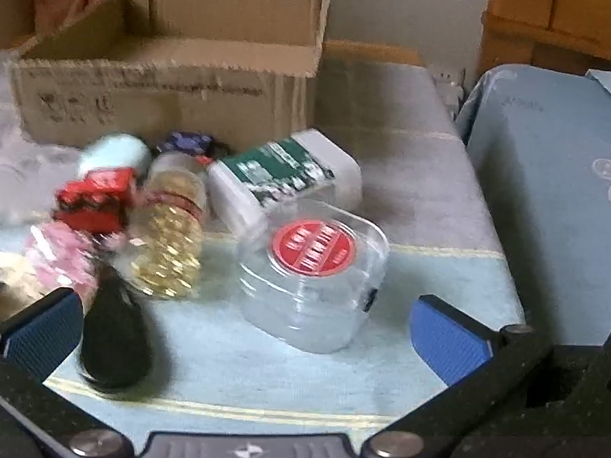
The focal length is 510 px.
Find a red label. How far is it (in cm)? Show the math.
Location: (308, 247)
Endpoints: (271, 248), (355, 248)
Size in the image = 355 - 271 = 84 px
Physical size: about 4.5 cm
Distance from the camera = focal length * physical size / size in the image = 510 * 4.5 / 84 = 27.3 cm
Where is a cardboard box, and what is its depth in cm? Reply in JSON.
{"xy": [126, 46], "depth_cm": 57.5}
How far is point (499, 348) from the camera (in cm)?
8.6
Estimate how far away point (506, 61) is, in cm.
84.5
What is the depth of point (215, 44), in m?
0.584
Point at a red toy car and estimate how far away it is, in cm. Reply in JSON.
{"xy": [96, 204], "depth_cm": 31.4}
